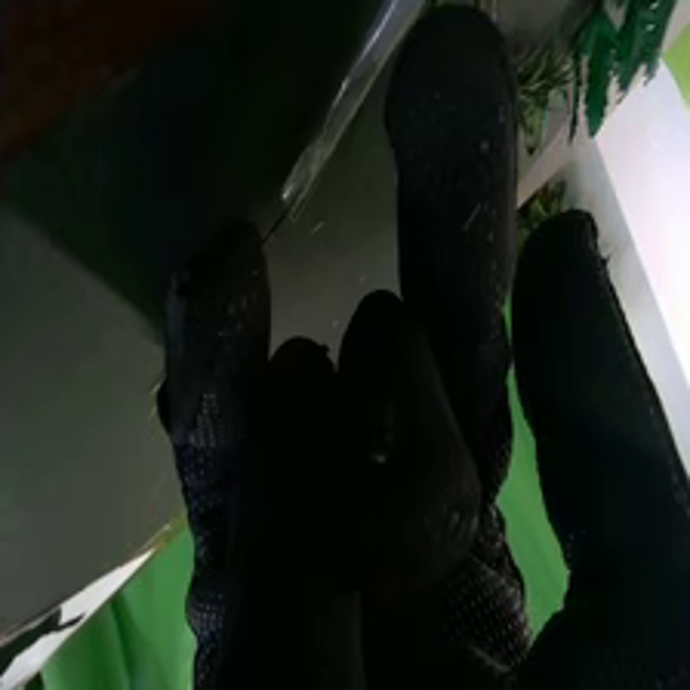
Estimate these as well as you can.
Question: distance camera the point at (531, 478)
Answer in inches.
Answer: Approx. 51.9 in

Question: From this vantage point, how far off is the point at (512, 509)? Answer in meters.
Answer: Approx. 1.303 m

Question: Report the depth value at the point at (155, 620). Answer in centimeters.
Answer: Approx. 124.6 cm

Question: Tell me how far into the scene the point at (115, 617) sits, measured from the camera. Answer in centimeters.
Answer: Approx. 122.9 cm

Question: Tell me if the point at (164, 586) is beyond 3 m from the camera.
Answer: No

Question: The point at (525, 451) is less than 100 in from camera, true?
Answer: Yes

